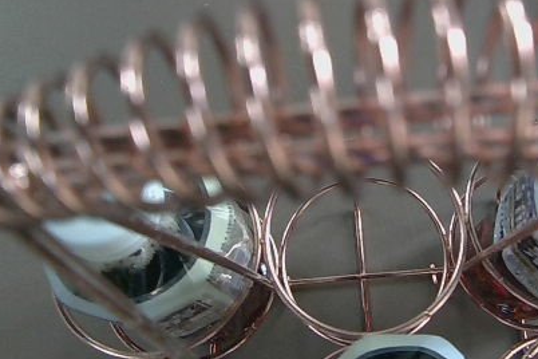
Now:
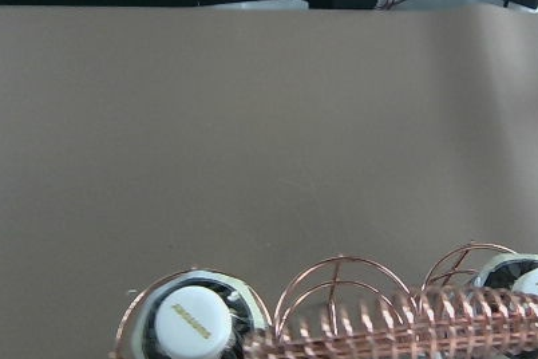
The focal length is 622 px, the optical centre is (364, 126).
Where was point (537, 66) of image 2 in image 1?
out of view
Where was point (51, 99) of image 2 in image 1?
out of view
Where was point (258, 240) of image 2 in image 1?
hidden
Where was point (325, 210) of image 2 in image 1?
hidden
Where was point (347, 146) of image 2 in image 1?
hidden
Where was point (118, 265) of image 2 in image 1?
hidden
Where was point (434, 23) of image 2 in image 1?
out of view
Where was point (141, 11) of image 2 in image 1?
out of view
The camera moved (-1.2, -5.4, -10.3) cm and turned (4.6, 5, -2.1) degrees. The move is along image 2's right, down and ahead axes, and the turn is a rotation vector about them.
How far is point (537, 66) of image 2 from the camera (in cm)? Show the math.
In image 1: out of view, so can't triangulate
Estimated depth ≈ 61.1 cm
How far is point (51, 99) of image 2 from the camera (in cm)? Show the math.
In image 1: out of view, so can't triangulate
Estimated depth ≈ 53.6 cm
